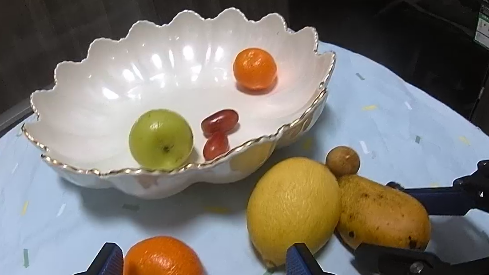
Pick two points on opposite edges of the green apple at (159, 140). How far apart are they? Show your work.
Real size ~ 4.7 cm
Endpoints: (128, 140), (193, 140)
Size in pixels = 193 - 128 = 65 px
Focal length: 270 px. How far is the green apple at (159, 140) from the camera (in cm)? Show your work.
Depth = focal length * real size / size in pixels = 270 * 4.7 / 65 = 19.5 cm
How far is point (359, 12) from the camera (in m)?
0.494
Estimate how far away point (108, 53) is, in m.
0.299
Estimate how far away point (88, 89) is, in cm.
28.0
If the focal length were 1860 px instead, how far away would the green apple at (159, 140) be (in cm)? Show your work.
Depth = focal length * real size / size in pixels = 1860 * 4.7 / 65 = 134.5 cm
